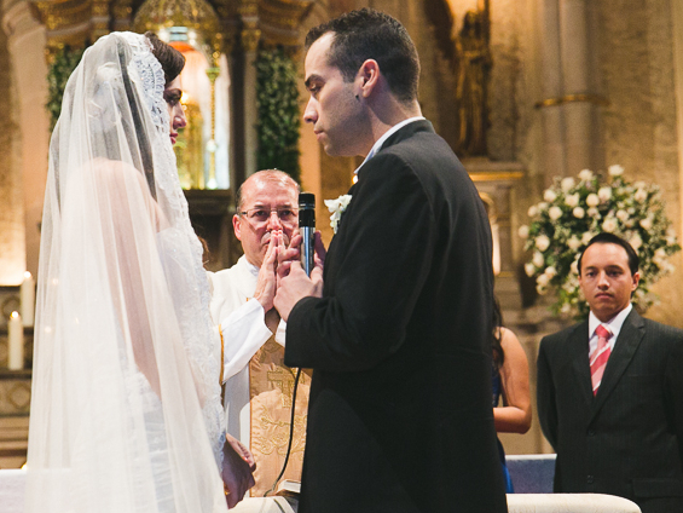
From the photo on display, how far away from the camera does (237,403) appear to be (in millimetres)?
3774

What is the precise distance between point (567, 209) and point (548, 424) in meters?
3.27

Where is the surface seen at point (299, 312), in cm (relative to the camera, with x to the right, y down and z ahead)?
(-10, 13, 236)

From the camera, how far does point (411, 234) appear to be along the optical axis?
7.44 ft

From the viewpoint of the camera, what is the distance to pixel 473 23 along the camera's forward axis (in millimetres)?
10082

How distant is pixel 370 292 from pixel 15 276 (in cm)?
876

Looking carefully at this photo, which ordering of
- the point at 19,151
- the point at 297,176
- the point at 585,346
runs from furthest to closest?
the point at 19,151 → the point at 297,176 → the point at 585,346

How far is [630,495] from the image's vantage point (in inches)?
171

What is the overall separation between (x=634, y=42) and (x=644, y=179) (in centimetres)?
139

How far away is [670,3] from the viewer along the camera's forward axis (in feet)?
34.8

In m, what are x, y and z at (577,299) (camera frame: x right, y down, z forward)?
(1.78, 0.32, 8.02)

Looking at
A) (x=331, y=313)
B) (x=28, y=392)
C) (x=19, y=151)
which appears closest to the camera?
(x=331, y=313)

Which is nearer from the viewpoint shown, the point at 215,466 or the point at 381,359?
the point at 381,359

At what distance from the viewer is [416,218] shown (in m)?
2.28

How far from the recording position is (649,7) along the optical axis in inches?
421

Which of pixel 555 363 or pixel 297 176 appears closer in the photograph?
pixel 555 363

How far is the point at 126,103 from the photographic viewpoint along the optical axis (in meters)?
2.77

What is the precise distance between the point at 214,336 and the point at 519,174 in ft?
24.4

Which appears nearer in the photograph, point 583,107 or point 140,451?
point 140,451

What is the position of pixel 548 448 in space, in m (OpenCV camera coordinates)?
(1.84, 1.71, 9.48)

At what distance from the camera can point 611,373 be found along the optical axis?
4.53 m

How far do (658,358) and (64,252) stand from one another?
2.78 m

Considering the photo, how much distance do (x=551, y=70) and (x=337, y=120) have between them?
812cm
